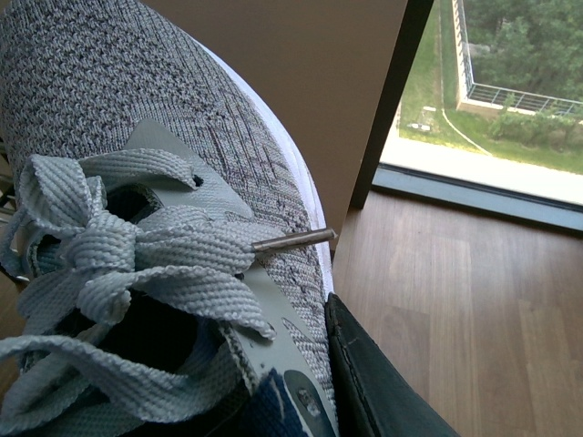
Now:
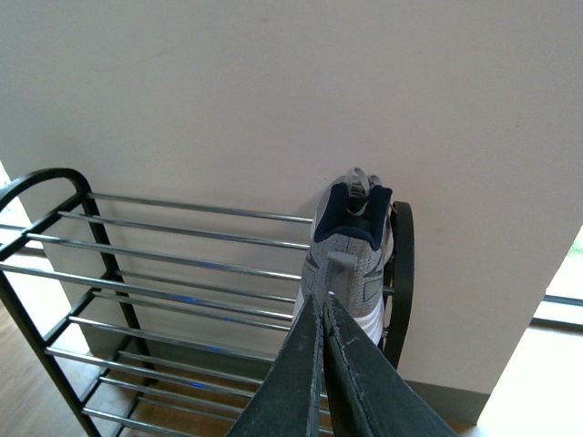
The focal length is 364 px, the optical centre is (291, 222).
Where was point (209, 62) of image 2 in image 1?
out of view
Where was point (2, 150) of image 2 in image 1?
out of view
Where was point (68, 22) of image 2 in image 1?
out of view
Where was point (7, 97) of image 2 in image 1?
out of view
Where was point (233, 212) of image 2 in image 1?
hidden
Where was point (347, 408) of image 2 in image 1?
on the gripper
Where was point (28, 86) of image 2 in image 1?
out of view
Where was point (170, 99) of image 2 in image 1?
out of view
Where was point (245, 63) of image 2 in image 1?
out of view
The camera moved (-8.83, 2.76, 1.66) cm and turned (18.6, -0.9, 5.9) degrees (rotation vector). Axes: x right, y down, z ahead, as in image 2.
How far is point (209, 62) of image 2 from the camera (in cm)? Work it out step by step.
Match in image 1: out of view, so can't triangulate
Depth by eye: about 47.4 cm
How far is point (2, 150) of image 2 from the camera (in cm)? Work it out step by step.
Match in image 1: out of view, so can't triangulate
Depth by eye: about 60.9 cm
